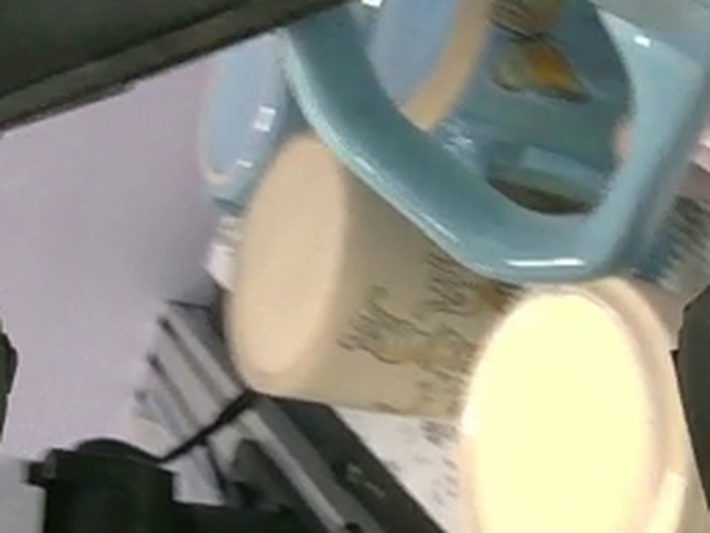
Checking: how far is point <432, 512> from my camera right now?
526 mm.
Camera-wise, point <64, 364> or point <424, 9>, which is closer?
Point <424, 9>.
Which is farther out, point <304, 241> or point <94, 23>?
Point <304, 241>.
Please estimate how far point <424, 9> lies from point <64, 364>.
566 mm.
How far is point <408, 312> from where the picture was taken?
420 mm.
